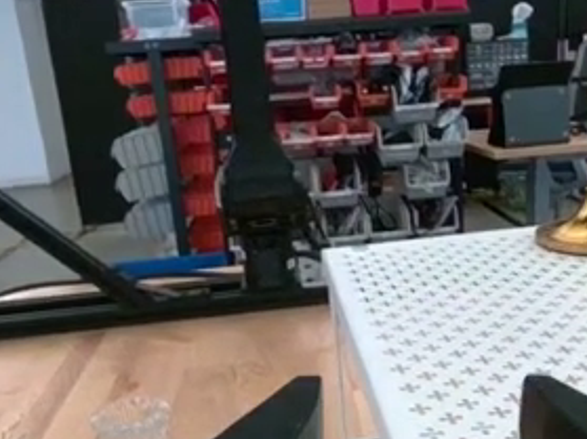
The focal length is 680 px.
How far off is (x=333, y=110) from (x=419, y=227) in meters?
0.496

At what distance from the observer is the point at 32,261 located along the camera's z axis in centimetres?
358.8

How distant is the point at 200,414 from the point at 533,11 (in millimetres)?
4788

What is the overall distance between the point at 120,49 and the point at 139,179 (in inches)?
19.05

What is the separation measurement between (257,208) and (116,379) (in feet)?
0.719

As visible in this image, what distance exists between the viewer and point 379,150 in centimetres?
224.3

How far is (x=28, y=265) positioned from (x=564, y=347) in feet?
11.698

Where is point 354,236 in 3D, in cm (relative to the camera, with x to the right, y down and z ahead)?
(21.3, 6.1, 233.1)

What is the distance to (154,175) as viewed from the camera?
2.706m

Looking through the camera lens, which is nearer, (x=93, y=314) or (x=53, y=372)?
(x=53, y=372)

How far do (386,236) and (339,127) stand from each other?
400mm

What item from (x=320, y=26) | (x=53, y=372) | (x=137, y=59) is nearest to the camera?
(x=53, y=372)

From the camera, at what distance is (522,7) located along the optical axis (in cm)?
464.2

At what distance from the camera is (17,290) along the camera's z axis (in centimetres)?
83.0

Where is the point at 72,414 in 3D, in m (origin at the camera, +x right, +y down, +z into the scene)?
(-0.172, 0.154, 0.534)

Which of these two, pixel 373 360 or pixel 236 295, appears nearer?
pixel 373 360

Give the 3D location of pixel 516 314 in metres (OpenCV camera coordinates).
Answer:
(0.097, 0.041, 0.285)

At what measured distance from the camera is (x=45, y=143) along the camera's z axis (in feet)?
16.233

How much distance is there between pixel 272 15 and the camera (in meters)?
2.203

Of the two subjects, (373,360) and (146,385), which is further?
(146,385)

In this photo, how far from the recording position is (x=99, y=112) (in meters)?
3.778

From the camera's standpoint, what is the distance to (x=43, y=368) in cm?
63.2

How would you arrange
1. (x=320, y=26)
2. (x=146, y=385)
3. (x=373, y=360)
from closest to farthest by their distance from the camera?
1. (x=373, y=360)
2. (x=146, y=385)
3. (x=320, y=26)
